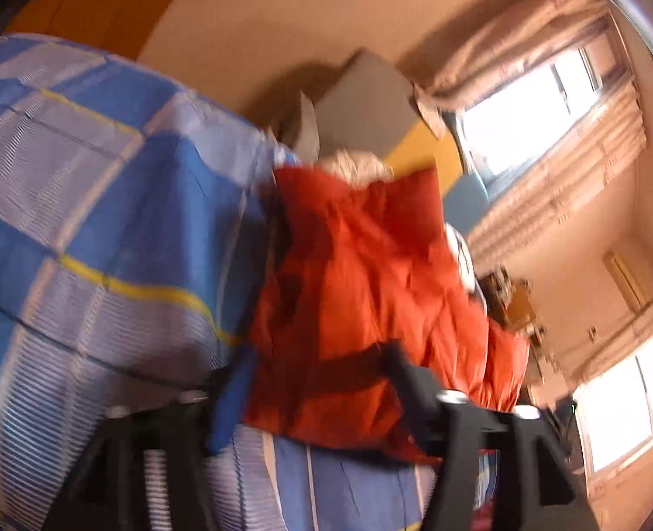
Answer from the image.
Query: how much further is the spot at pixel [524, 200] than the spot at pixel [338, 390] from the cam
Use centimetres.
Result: 123.0 centimeters.
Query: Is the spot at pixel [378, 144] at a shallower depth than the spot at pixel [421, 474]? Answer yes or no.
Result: No.
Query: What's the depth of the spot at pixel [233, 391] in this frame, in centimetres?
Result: 7.9 centimeters.
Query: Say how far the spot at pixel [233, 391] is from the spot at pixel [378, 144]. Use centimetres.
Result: 110.8 centimeters.
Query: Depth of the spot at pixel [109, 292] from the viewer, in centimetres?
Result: 10.8 centimeters.
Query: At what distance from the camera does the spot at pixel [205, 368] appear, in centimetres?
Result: 12.3 centimeters.
